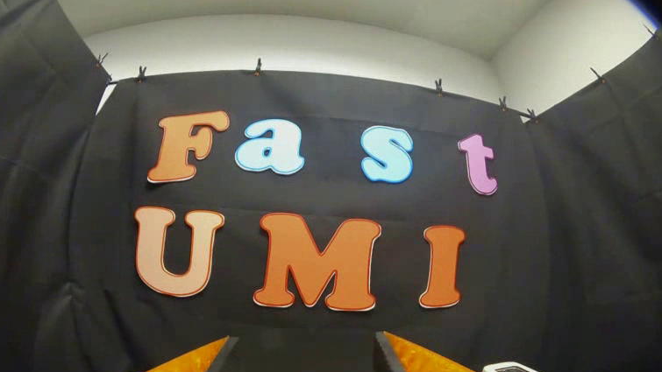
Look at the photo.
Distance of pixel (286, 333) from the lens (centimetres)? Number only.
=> 68.8
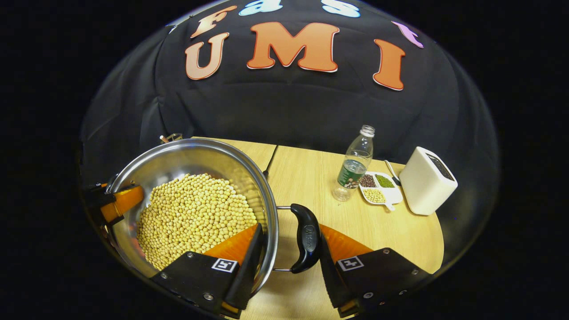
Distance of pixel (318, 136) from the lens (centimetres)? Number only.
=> 61.1
